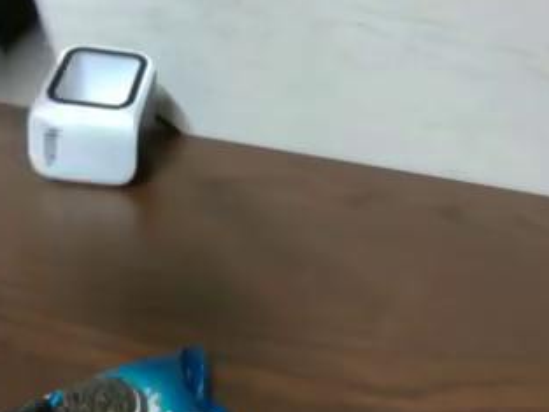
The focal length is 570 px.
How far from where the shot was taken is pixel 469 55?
544mm

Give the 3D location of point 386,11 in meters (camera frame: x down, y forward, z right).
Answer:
(-0.184, 0.542, 0.108)

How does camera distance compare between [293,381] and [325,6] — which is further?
[325,6]

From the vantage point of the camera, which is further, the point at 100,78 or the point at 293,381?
the point at 100,78

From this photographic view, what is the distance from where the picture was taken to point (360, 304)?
0.392 meters

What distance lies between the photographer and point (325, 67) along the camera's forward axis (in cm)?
57.4

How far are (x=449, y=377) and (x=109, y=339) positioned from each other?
20.6 cm

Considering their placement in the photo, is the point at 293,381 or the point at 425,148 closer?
the point at 293,381

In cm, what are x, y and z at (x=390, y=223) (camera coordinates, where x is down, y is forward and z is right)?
(1.6, 50.1, 10.4)

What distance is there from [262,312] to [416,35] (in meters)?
0.324

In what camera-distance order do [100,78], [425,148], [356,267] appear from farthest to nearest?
[425,148] > [100,78] > [356,267]

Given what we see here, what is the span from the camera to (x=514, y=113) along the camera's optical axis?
1.839 ft

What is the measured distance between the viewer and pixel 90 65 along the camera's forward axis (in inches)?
21.08

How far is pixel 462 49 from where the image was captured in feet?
1.785

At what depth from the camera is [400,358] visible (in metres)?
0.347

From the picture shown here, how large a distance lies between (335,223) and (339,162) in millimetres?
132

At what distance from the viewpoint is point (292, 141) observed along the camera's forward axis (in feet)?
2.018

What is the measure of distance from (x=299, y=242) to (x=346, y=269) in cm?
4.8

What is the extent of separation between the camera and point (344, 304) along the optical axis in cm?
39.1

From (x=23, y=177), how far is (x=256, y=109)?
230 mm

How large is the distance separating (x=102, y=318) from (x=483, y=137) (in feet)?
1.356

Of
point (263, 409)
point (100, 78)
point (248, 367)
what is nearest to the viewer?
point (263, 409)

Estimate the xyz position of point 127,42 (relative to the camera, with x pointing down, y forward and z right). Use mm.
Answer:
(-162, 599, -144)
